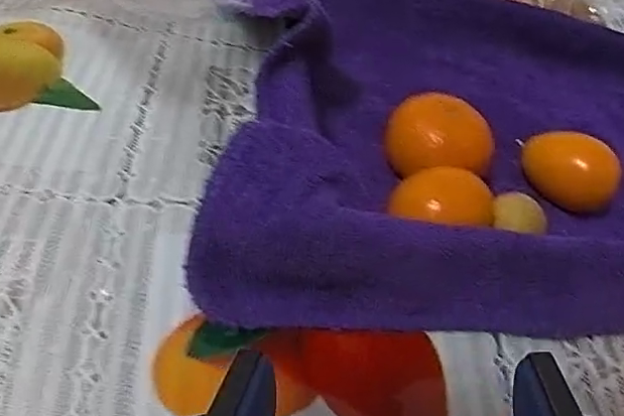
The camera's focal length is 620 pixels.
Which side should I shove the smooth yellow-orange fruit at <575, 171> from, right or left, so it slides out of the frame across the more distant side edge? right
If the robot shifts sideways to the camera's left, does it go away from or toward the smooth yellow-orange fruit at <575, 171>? away from
